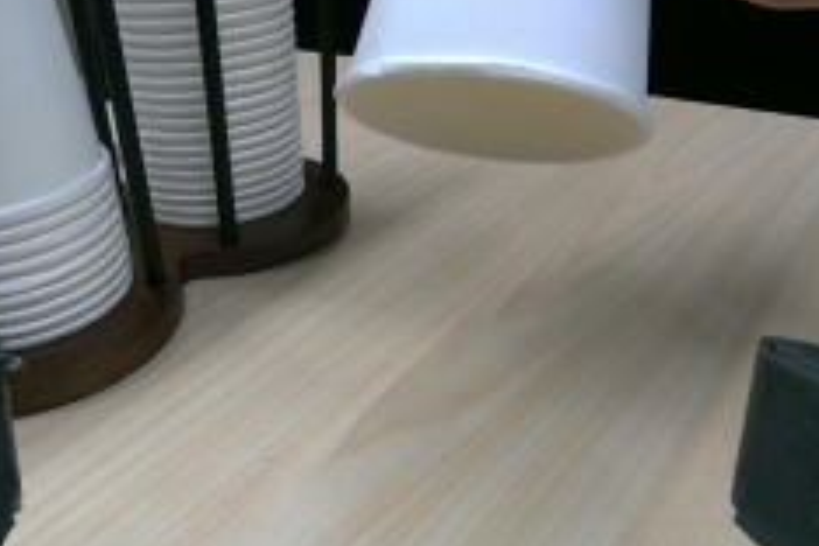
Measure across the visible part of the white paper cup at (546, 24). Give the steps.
Actual span: about 6.3 cm
Edges: (365, 24), (645, 24)
Span in pixels = 645 - 365 = 280 px
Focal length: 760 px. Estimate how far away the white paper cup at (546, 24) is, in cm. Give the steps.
Distance = focal length * actual span / span in pixels = 760 * 6.3 / 280 = 17.1 cm
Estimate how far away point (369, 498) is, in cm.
18.8
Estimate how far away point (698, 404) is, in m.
0.212
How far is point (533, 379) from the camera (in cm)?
22.5
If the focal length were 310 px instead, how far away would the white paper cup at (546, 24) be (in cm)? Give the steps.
Distance = focal length * actual span / span in pixels = 310 * 6.3 / 280 = 7.0 cm
